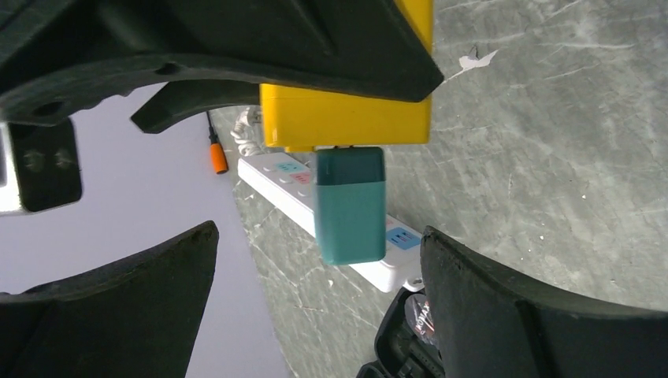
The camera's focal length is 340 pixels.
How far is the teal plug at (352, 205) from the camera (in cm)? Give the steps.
True size ~ 2.7 cm
Edge pixels: (314, 207), (385, 204)
Apparent size = sqrt((385 - 314)**2 + (207 - 204)**2) = 71 px
Distance = focal length * true size / apparent size = 340 * 2.7 / 71 = 12.9 cm
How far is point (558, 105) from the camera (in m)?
0.24
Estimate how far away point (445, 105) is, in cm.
30.6
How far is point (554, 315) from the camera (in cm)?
6.1
